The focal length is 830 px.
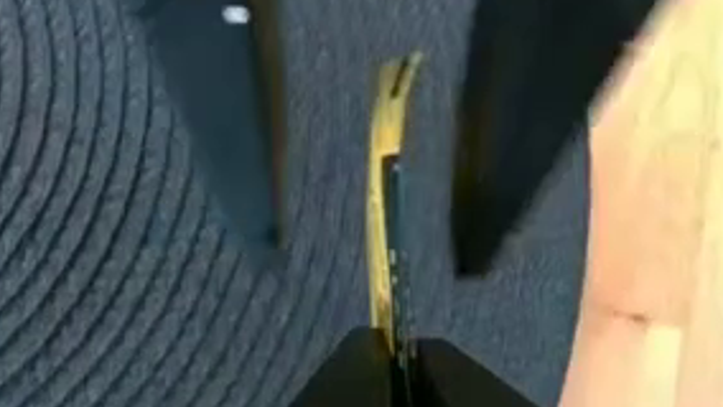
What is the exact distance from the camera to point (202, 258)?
17.4cm

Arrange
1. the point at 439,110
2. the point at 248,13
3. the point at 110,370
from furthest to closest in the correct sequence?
the point at 439,110
the point at 110,370
the point at 248,13

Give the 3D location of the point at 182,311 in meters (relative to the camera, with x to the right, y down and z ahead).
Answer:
(-0.037, 0.023, 0.170)

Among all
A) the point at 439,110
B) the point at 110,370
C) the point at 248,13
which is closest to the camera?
the point at 248,13

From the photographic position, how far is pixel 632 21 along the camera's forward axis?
0.077m

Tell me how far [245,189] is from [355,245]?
9.5 cm

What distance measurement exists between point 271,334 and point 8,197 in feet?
0.199

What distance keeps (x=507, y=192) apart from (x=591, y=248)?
0.117 m

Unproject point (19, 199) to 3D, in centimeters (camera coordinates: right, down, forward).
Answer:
(-7.0, -0.1, 16.6)

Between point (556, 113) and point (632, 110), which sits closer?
point (556, 113)

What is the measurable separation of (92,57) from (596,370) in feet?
0.442

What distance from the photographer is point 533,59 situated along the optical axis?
8.0 centimetres

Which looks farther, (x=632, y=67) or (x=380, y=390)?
(x=632, y=67)

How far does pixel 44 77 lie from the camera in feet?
0.565

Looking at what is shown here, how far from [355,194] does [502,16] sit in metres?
0.099

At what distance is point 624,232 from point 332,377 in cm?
13.4

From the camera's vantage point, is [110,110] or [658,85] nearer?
[110,110]

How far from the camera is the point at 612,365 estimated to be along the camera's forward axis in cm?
19.6

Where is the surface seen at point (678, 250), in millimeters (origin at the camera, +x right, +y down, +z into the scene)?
(79, 12, 207)

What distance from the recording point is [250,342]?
0.173 metres

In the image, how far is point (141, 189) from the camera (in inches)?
6.84

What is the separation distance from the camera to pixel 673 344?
0.202m

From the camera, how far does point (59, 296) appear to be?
0.541ft
